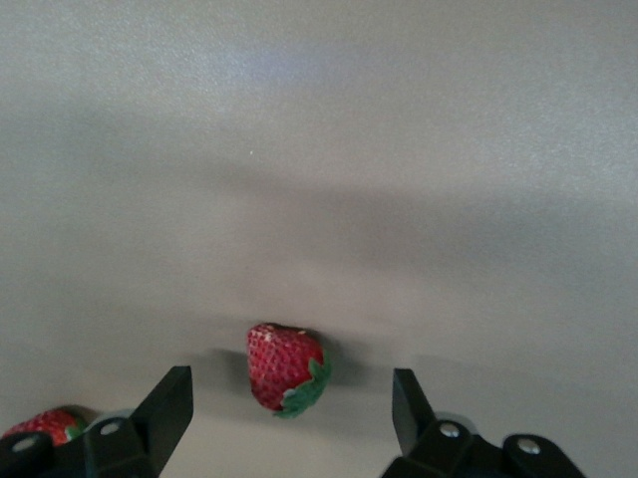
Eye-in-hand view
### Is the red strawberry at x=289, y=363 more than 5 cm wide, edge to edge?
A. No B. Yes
A.

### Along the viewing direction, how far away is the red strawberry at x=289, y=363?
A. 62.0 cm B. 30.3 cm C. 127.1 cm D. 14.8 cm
D.

